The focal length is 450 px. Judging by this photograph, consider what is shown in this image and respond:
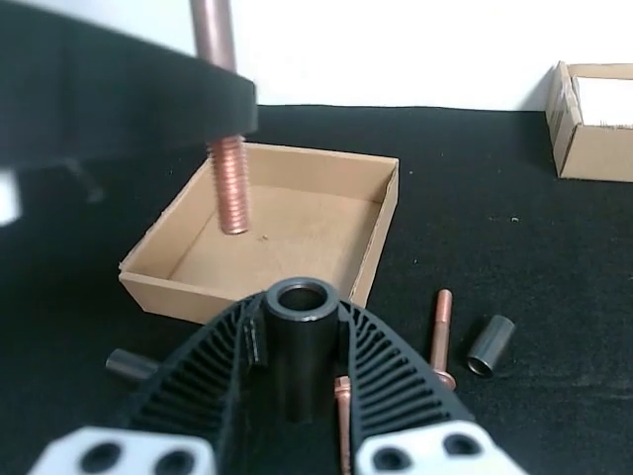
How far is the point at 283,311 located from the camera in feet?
0.373

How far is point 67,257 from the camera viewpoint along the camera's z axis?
15.20 inches

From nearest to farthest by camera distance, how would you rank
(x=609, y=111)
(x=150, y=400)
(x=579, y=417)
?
1. (x=150, y=400)
2. (x=579, y=417)
3. (x=609, y=111)

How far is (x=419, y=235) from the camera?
0.355 meters

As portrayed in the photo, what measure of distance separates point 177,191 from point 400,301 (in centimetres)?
24.6

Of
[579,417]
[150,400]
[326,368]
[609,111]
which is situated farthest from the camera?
[609,111]

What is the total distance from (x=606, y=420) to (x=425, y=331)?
0.343 feet

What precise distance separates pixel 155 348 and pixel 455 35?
372 millimetres

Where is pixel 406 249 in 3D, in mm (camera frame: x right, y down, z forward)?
(73, 14, 345)

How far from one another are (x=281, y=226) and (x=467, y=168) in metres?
0.177

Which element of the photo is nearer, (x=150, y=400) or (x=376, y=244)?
(x=150, y=400)

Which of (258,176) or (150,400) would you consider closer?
(150,400)

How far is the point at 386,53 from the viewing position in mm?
447

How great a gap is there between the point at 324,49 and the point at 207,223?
21.8 centimetres

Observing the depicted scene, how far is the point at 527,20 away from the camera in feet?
1.299

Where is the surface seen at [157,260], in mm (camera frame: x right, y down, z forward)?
(-112, 22, 328)

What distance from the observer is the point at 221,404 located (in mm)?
89

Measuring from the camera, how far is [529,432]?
0.781 feet

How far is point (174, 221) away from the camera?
0.343 meters

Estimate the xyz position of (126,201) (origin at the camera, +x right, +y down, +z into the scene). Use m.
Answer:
(-0.178, -0.029, 0.435)

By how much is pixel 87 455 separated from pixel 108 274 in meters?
0.320

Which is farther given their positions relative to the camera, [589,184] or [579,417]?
[589,184]

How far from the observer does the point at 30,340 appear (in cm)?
32.6
